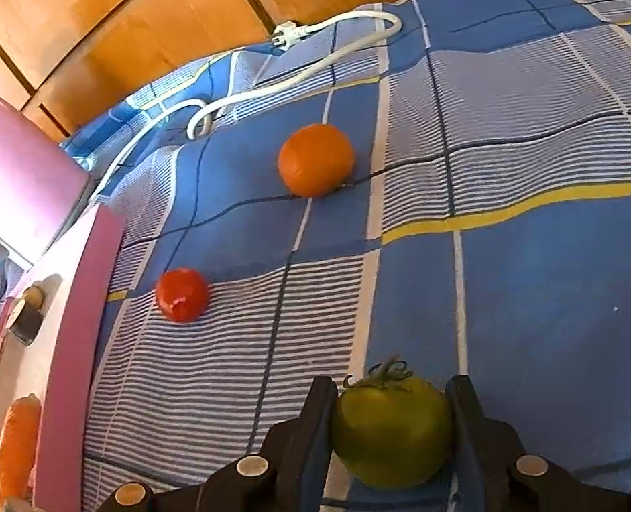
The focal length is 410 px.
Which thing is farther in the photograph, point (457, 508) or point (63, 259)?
point (63, 259)

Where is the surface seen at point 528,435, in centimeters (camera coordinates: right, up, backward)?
(5.9, -5.1, -9.7)

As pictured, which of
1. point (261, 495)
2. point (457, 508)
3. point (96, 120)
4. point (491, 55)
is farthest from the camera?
point (96, 120)

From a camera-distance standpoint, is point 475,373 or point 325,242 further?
point 325,242

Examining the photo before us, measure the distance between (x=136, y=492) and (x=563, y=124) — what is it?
0.216 m

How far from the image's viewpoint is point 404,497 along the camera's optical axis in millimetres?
103

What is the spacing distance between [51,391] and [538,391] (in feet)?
0.763

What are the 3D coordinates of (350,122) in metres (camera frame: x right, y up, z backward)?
(0.020, 0.085, -0.251)

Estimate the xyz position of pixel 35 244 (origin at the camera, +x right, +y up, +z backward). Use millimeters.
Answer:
(-325, 17, -395)

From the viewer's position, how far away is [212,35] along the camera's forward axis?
432 mm

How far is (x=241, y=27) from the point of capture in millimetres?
422

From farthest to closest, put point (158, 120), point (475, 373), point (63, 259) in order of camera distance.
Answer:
point (158, 120) > point (63, 259) > point (475, 373)

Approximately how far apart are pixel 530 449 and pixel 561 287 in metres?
0.057

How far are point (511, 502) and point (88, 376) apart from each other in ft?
0.786

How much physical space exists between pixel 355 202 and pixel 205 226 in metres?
0.104

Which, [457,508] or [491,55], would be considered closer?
[457,508]

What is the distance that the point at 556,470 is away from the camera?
6.3 centimetres

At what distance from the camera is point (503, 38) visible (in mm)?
235

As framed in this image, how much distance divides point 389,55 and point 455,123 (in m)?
0.117

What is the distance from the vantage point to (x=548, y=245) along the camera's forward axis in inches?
5.25

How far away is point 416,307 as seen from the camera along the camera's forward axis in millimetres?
148

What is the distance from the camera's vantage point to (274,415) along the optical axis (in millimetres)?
148

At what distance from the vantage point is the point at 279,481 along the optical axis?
0.241 ft
